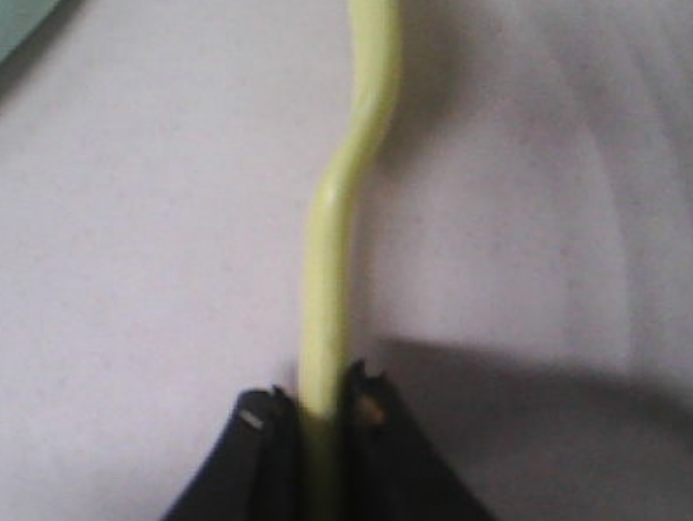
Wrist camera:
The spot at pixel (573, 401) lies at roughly 12.7 centimetres from the camera.
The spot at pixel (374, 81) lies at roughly 12.5 centimetres from the camera.
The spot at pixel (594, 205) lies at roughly 12.7 centimetres from the camera.
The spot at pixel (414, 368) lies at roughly 13.1 centimetres from the camera.
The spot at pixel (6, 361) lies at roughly 14.1 centimetres from the camera.
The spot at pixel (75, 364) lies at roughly 13.9 centimetres from the camera.
